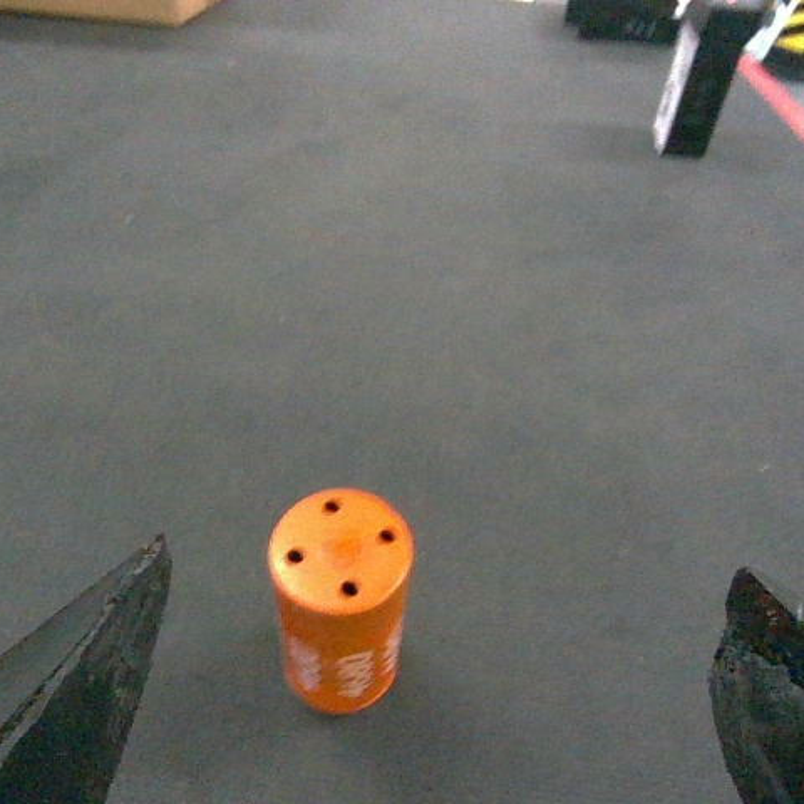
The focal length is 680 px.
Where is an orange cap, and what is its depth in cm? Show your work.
Position in the image: (339, 553)
Opposite edges: (277, 601), (404, 601)
Size in pixels = 404 - 277 = 127 px
True size ≈ 3.9 cm
Distance = focal length × true size / size in pixels = 680 × 3.9 / 127 = 20.9 cm
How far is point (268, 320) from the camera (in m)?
0.43
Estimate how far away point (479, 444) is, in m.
0.35
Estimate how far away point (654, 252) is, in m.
0.52
